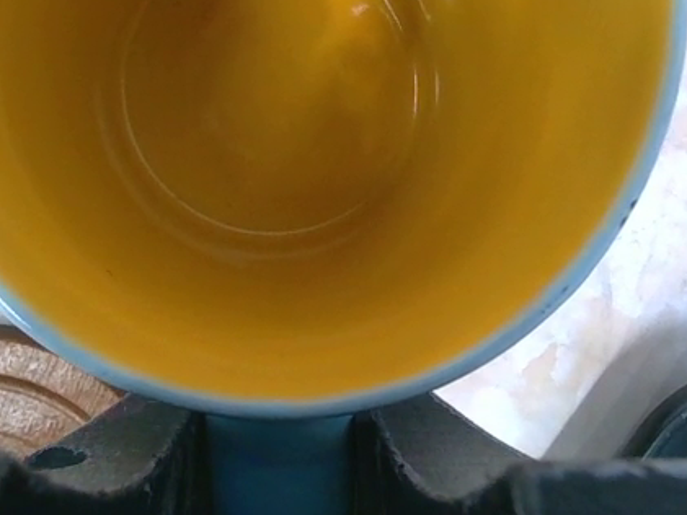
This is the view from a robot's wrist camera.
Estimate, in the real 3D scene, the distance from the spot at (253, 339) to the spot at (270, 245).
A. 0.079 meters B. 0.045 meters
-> B
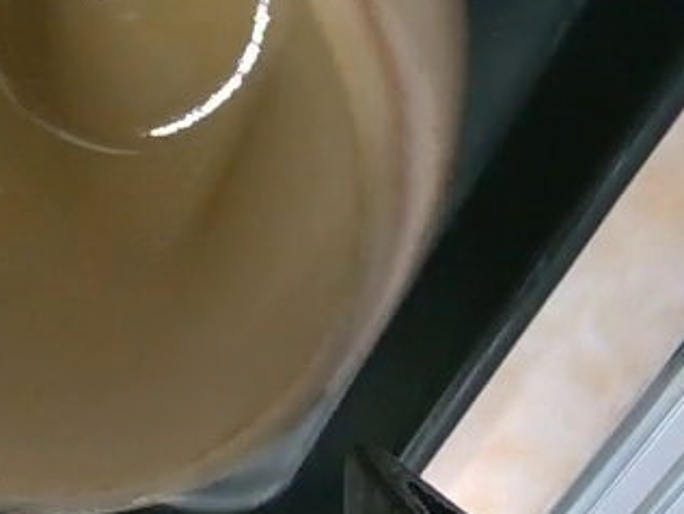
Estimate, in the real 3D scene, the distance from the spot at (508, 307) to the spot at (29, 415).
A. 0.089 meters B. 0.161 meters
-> A
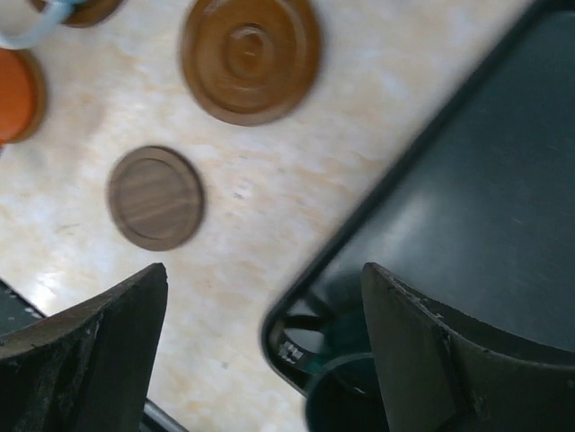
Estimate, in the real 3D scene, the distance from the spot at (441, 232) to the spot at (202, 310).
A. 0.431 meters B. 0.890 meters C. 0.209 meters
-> C
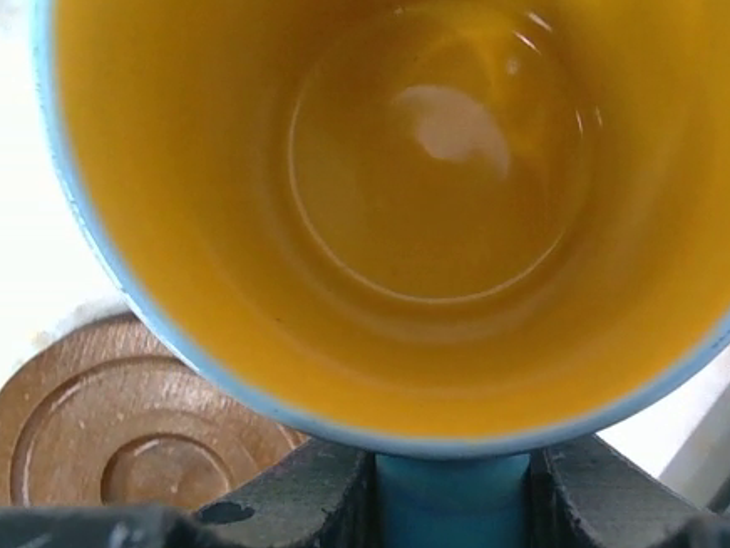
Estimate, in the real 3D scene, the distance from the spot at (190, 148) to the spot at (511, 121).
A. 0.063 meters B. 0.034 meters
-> A
